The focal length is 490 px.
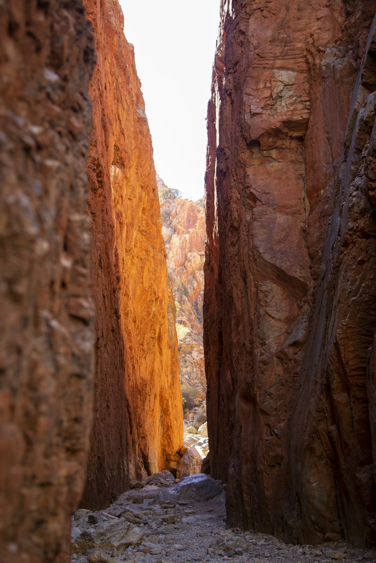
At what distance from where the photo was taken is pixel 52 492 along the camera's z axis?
2010 millimetres

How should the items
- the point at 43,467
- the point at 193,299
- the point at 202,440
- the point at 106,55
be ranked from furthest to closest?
the point at 193,299, the point at 202,440, the point at 106,55, the point at 43,467

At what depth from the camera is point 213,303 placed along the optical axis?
55.3ft

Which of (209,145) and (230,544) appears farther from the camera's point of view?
(209,145)

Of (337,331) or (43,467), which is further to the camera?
(337,331)

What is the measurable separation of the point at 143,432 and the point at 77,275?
16497 mm

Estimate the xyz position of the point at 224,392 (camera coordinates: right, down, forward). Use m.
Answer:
(0.98, 3.00, 13.27)

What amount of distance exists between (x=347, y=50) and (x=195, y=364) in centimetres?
3935

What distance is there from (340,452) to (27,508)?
195 inches

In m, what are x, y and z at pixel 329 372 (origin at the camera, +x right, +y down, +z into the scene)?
(1.77, 1.14, 6.09)

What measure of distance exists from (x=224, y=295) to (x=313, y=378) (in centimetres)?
608

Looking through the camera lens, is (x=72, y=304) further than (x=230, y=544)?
No

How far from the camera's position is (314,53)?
29.6 ft

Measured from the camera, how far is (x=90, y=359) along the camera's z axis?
87.9 inches

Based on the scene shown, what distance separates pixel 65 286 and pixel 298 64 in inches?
337

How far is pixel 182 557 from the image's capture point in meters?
6.60

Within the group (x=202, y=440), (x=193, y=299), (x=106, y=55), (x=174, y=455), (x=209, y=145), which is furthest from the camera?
(x=193, y=299)

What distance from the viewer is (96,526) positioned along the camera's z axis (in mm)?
7738

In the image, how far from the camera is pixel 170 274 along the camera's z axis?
149 feet

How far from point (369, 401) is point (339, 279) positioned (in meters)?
1.63

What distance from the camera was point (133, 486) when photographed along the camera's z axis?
13750 mm

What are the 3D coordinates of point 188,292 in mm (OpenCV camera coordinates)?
(20, 1188, 52375)

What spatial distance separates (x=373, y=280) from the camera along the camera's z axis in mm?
5711
